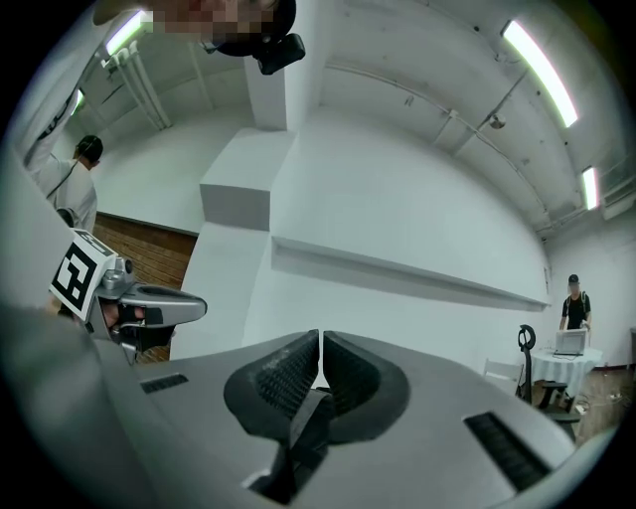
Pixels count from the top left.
Q1. Which one's nearer, the spot at (235, 190) or the spot at (301, 159)?
A1. The spot at (235, 190) is nearer.

Q2. I want to know how far the spot at (348, 183) is from the camera.
A2. Roughly 91.3 centimeters.

Q3. How far is the spot at (348, 183) from the spot at (301, 159)?
A3. Straight line: 37.2 centimeters.

Q4. Which of the spot at (216, 135) and the spot at (211, 215) is the camera farther from?
A4. The spot at (216, 135) is the farther one.

Q5. Camera distance of the spot at (364, 268)?
A5. It's 90.4 centimeters away.

